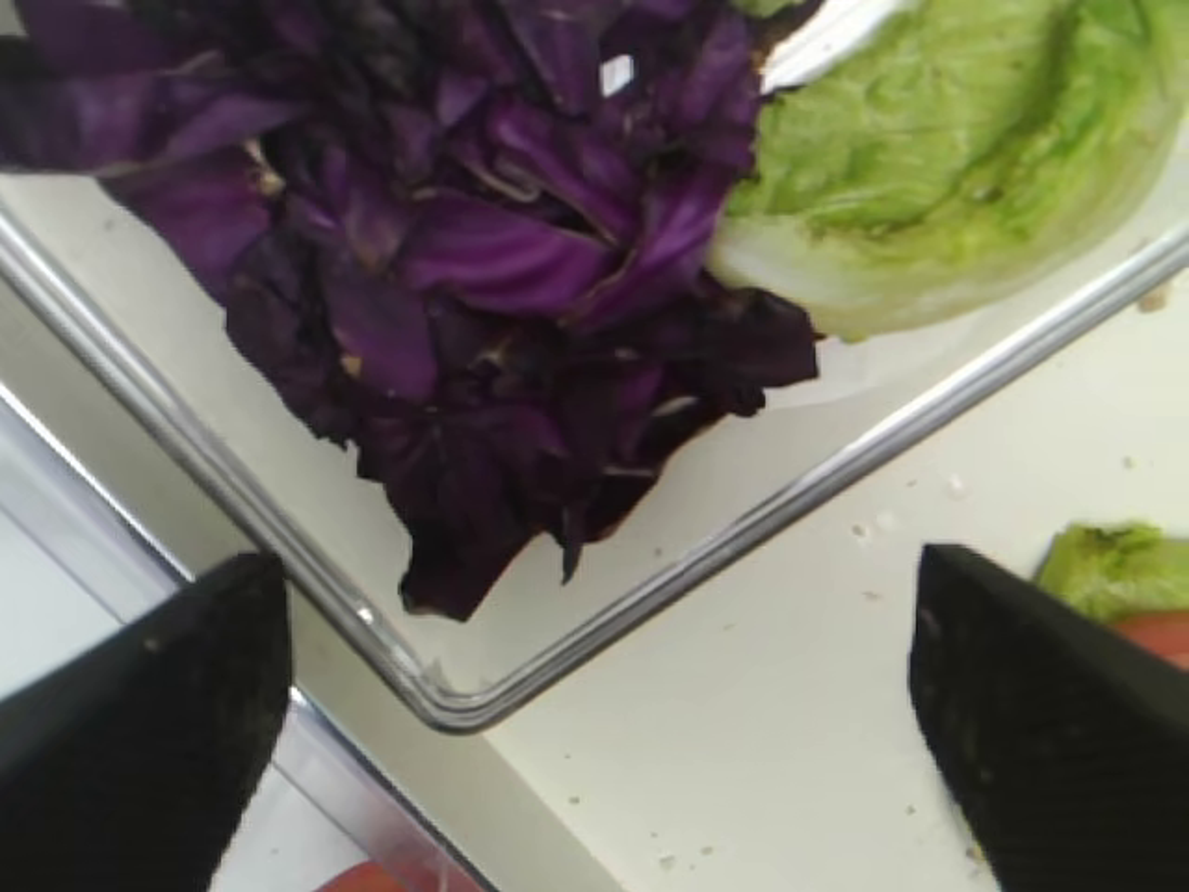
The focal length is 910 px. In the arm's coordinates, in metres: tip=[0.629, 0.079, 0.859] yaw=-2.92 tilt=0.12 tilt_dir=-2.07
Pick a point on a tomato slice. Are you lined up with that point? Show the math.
Tomato slice: pixel (1162, 632)
Spot straight below the gripper: (582, 502)
Offset right in the picture ≈ 0.114 m
Offset up in the picture ≈ -0.034 m
Picture right, in the arm's axes = (cos(yaw), sin(yaw)) = (cos(-2.92), sin(-2.92)) = (-0.976, -0.220)
Picture up, in the arm's axes = (-sin(yaw), cos(yaw)) = (0.220, -0.976)
Move = offset right · picture right + offset up · picture up = 0.114 · (-0.976, -0.220) + (-0.034) · (0.220, -0.976) = (-0.119, 0.008) m
New position = tip + move = (0.629, 0.079) + (-0.119, 0.008) = (0.510, 0.087) m
Length of the move = √((-0.119)² + 0.008²) = 0.119 m
Lined up (within 0.02 m)? 0.119 ≥ 0.02, so no
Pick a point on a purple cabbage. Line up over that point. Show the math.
Purple cabbage: pixel (448, 240)
Spot straight below the gripper: (582, 502)
Offset right in the picture ≈ -0.021 m
Offset up in the picture ≈ 0.045 m
Picture right, in the arm's axes = (cos(yaw), sin(yaw)) = (cos(-2.92), sin(-2.92)) = (-0.976, -0.220)
Picture up, in the arm's axes = (-sin(yaw), cos(yaw)) = (0.220, -0.976)
Move = offset right · picture right + offset up · picture up = -0.021 · (-0.976, -0.220) + 0.045 · (0.220, -0.976) = (0.030, -0.039) m
New position = tip + move = (0.629, 0.079) + (0.030, -0.039) = (0.659, 0.040) m
Length of the move = √(0.030² + (-0.039)²) = 0.049 m
Lined up to begin with (within 0.02 m)? 0.049 ≥ 0.02, so no
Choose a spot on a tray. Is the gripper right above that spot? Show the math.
Tray: pixel (88, 268)
Spot straight below the gripper: (582, 502)
Offset right in the picture ≈ -0.087 m
Offset up in the picture ≈ 0.038 m
Picture right, in the arm's axes = (cos(yaw), sin(yaw)) = (cos(-2.92), sin(-2.92)) = (-0.976, -0.220)
Picture up, in the arm's axes = (-sin(yaw), cos(yaw)) = (0.220, -0.976)
Move = offset right · picture right + offset up · picture up = -0.087 · (-0.976, -0.220) + 0.038 · (0.220, -0.976) = (0.093, -0.018) m
New position = tip + move = (0.629, 0.079) + (0.093, -0.018) = (0.722, 0.061) m
Length of the move = √(0.093² + (-0.018)²) = 0.095 m
Lined up (within 0.02 m)? 0.095 ≥ 0.02, so no
